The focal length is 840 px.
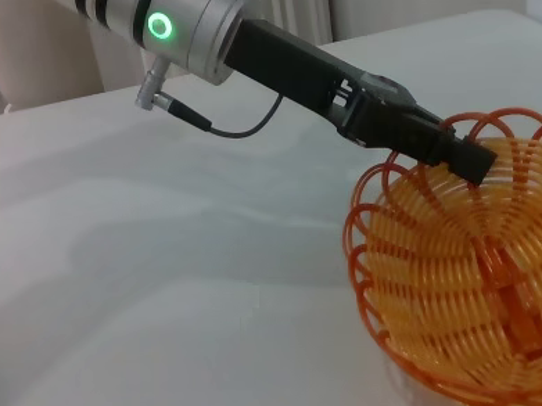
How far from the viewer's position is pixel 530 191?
386 millimetres

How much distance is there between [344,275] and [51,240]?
195 millimetres

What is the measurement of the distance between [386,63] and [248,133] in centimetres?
17.4

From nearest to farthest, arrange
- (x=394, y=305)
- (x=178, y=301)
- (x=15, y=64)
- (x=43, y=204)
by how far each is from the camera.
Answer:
(x=394, y=305) < (x=178, y=301) < (x=43, y=204) < (x=15, y=64)

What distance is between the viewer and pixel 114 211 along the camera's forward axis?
557 mm

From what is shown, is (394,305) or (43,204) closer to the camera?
(394,305)

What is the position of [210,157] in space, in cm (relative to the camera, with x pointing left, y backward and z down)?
(4.4, -61.2, -3.3)

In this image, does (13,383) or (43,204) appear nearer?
(13,383)

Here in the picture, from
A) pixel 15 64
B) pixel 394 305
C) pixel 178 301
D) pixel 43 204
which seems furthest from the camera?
pixel 15 64

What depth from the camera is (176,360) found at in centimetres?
41.0

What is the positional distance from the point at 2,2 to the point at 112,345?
1496 mm

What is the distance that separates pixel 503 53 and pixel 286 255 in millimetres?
341

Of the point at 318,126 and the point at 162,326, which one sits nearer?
the point at 162,326

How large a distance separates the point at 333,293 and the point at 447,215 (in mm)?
83

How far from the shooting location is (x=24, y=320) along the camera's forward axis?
0.460m

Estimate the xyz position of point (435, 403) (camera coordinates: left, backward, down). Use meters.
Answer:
(-0.071, -0.360, 0.087)

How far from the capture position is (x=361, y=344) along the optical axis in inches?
15.81

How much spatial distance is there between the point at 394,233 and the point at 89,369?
0.163m

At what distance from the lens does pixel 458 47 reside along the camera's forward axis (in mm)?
743

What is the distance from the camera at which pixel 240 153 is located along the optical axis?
2.001 ft

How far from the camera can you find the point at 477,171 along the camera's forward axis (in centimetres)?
37.5

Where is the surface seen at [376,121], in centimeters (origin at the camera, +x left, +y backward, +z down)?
(-4.6, -36.7, -3.6)

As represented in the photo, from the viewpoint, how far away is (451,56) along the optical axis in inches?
28.65
